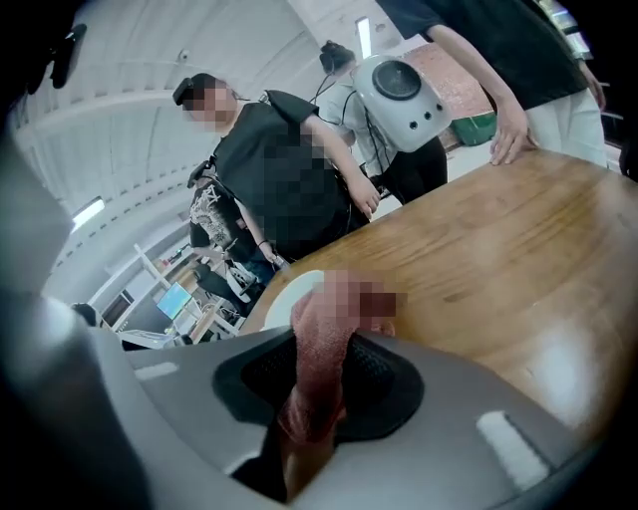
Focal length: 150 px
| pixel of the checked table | Not in the image |
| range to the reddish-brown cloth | 0.087m |
